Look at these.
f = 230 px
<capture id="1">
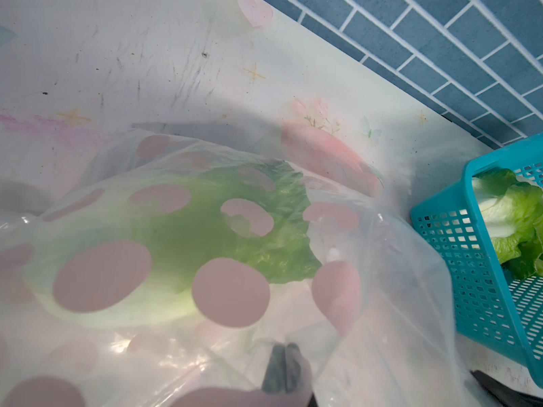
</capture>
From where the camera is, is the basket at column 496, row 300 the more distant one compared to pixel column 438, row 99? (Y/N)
N
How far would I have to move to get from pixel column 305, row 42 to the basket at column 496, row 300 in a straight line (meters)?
approx. 0.398 metres
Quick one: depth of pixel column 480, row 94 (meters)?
approx. 0.404 metres
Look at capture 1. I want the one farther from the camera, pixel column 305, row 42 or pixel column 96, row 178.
pixel column 305, row 42
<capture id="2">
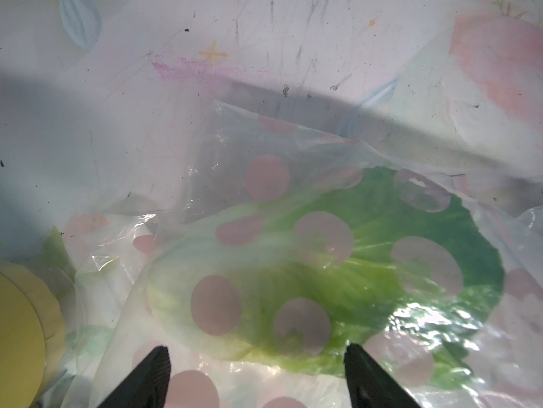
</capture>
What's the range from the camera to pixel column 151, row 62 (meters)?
approx. 0.184 metres
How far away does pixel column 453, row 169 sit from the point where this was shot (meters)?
approx. 0.214 metres
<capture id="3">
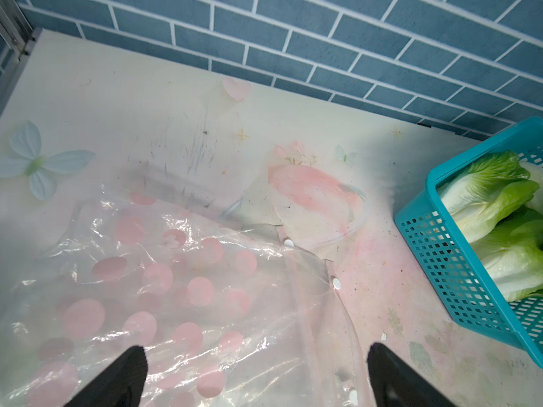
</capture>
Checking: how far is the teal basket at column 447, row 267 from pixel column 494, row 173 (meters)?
approx. 0.155 metres
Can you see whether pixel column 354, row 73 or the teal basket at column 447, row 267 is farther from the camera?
pixel column 354, row 73
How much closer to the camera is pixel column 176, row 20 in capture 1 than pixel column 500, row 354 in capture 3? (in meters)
0.114 metres
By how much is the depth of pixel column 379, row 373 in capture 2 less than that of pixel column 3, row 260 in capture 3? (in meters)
0.167 metres
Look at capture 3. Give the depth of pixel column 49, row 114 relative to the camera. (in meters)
approx. 0.311 metres
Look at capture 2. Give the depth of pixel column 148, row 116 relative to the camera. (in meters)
approx. 0.184 metres
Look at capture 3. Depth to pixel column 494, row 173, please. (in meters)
approx. 0.374 metres
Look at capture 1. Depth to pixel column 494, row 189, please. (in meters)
approx. 0.311 metres
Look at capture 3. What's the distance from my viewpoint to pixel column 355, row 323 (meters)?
approx. 0.332 metres
